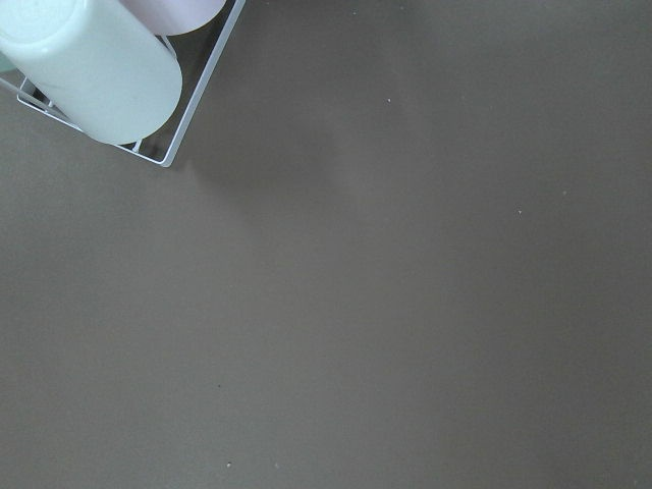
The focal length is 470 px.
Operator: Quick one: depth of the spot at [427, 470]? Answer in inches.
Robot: 14.6 inches
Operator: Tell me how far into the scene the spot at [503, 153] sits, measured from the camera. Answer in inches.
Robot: 14.9 inches
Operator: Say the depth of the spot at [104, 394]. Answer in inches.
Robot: 14.6 inches
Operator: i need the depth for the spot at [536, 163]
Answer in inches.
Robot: 14.9 inches
